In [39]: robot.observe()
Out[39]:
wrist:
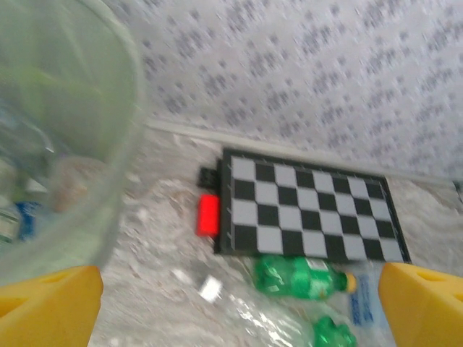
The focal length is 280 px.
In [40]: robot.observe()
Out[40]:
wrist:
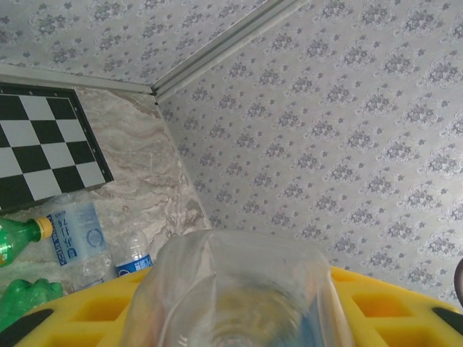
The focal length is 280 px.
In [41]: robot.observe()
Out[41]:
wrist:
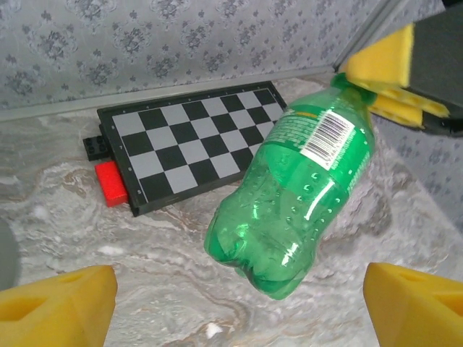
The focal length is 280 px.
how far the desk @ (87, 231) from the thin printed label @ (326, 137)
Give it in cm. 37.2 cm
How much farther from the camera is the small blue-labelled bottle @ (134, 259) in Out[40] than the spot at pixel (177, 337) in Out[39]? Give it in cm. 9.1 cm
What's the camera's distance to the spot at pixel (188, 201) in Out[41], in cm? 46.7 cm
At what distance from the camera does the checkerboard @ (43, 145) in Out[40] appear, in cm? 42.0 cm
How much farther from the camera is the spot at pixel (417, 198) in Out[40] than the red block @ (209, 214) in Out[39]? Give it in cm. 18.7 cm
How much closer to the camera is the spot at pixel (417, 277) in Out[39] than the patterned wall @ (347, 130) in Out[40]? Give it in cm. 58.2 cm
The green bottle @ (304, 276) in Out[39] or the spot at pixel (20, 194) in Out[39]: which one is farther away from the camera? the green bottle @ (304, 276) in Out[39]
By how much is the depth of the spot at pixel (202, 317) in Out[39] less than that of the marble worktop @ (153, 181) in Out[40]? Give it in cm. 25.1 cm
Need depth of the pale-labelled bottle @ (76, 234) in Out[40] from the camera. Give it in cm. 39.7 cm
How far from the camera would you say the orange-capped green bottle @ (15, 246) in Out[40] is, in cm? 33.1 cm
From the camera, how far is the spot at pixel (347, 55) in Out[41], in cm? 79.6 cm
